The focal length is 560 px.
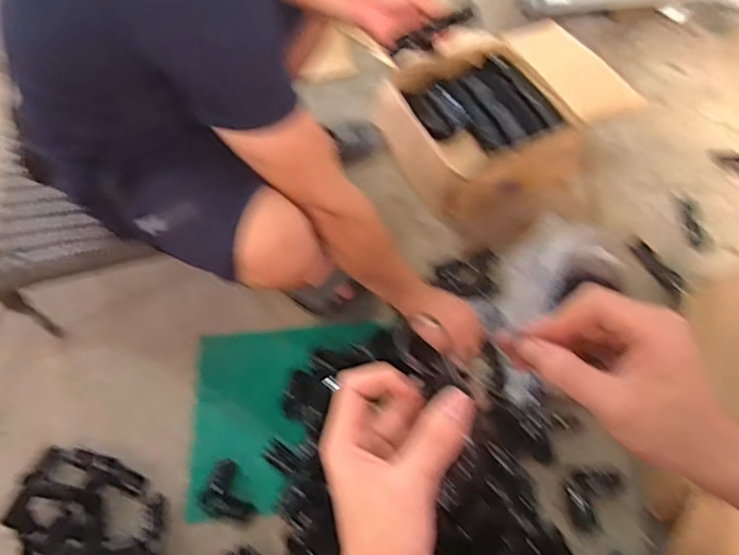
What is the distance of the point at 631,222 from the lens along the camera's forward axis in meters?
1.116

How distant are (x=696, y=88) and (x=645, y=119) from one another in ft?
0.561

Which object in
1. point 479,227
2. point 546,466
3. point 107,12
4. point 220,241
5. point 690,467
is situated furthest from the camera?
point 479,227

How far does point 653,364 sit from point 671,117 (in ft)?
3.781

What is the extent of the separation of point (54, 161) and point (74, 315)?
369mm

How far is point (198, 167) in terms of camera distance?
66.4 cm

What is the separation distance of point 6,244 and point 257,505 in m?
0.575

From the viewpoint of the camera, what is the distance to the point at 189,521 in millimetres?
817

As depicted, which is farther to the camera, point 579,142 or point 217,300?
point 579,142

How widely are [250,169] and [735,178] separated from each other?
1018mm

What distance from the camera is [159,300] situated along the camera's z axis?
1051 millimetres

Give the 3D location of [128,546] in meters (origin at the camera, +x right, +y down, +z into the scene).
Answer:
(-0.352, 0.391, 0.803)

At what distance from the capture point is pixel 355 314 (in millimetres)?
1002

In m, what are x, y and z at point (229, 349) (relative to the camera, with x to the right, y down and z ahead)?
(-0.244, 0.125, 0.963)

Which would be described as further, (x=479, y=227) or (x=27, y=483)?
(x=479, y=227)

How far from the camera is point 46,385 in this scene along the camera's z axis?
0.965 m

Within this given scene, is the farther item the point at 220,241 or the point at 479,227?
the point at 479,227

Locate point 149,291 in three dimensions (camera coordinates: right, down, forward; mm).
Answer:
(-427, 27, 1065)

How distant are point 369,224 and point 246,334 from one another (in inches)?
14.12

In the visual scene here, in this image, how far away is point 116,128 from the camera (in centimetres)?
67.6

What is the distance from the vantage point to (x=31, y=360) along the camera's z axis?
99.4 cm

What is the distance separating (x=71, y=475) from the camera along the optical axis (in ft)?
2.766

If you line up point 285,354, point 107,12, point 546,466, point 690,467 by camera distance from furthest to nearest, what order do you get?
1. point 285,354
2. point 546,466
3. point 107,12
4. point 690,467
